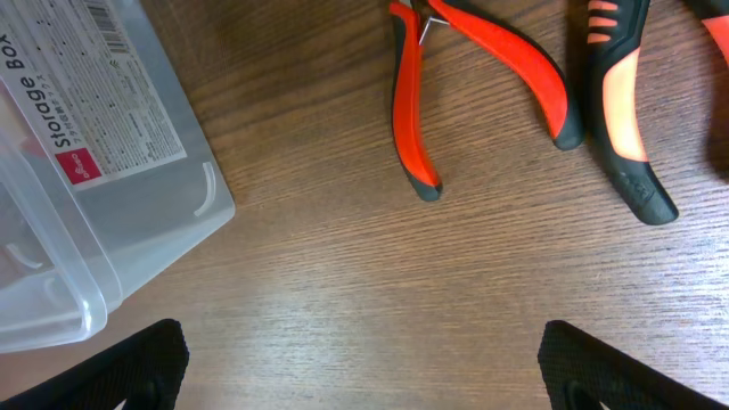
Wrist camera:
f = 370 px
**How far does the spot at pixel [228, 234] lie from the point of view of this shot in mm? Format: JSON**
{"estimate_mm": 237}

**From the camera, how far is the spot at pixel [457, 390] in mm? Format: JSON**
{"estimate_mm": 215}

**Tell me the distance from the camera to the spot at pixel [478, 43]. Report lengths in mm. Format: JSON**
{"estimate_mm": 138}

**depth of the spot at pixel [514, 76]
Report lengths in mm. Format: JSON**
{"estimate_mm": 147}

